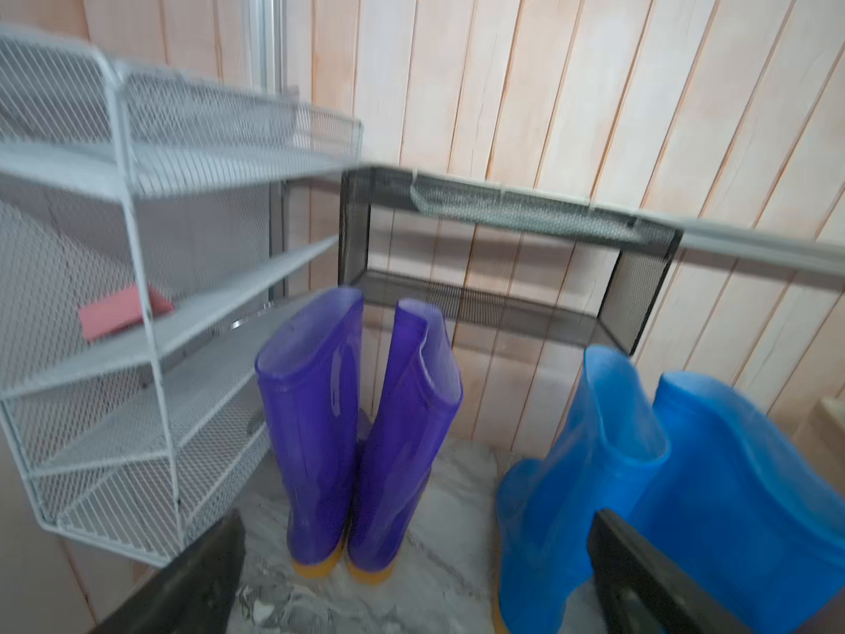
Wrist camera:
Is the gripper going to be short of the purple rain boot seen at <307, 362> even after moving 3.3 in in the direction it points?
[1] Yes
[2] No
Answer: [1]
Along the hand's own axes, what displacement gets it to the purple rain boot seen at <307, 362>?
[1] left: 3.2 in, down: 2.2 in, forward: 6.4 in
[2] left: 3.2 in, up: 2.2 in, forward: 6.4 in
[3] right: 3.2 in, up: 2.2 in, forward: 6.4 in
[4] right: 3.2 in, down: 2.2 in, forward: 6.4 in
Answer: [1]
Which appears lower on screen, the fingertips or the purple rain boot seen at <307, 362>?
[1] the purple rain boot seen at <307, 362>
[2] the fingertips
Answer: [2]
